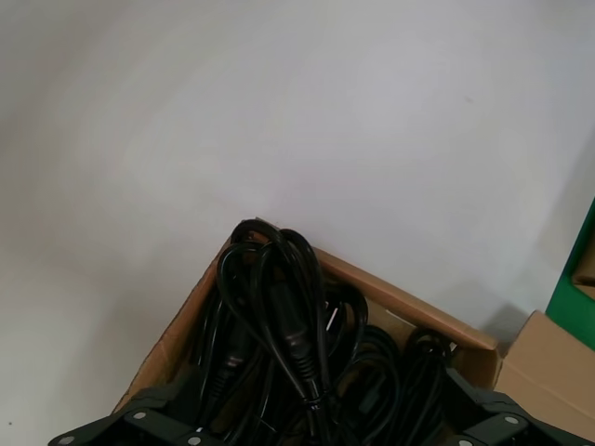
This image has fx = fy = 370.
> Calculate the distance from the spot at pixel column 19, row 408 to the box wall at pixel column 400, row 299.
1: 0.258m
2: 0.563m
1
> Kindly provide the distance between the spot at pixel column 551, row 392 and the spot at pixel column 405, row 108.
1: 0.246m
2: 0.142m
1
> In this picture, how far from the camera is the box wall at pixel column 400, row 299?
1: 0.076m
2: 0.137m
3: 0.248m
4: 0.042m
3
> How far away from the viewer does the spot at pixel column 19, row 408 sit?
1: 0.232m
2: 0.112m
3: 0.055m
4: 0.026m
1
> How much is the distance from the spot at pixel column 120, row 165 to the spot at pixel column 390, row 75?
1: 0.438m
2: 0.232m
2
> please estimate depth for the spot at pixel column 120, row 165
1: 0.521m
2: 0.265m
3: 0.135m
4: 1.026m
2
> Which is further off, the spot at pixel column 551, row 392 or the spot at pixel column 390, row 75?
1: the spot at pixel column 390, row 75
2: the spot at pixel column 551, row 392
1
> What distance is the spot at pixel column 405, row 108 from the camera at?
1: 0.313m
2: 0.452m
1
